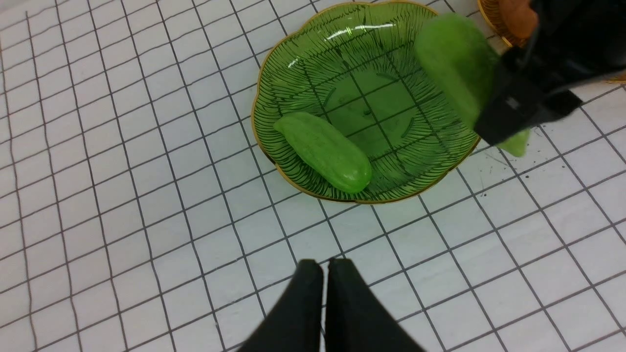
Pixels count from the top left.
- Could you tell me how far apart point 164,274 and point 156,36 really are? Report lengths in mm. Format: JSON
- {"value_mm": 325}
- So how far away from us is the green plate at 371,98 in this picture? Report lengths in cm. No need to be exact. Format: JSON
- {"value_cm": 50}
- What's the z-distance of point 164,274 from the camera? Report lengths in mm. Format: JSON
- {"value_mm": 472}
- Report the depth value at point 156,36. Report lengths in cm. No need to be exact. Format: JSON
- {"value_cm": 60}
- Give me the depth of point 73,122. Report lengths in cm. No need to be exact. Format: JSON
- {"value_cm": 57}
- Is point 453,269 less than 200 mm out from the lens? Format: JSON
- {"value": false}
